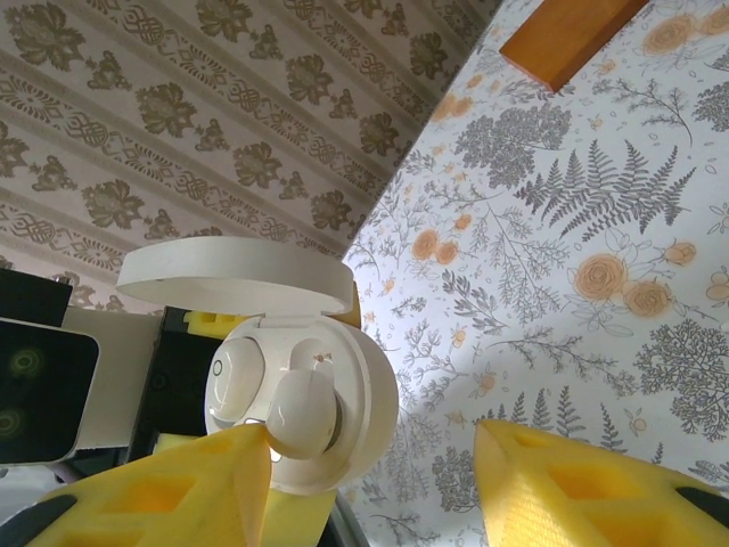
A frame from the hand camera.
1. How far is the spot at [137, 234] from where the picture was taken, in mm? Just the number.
603
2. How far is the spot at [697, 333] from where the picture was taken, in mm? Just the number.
293
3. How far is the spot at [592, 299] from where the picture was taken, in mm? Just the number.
355
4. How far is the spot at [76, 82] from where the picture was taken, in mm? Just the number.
513
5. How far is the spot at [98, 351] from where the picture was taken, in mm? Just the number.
152
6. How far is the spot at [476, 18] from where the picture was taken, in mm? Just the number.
700
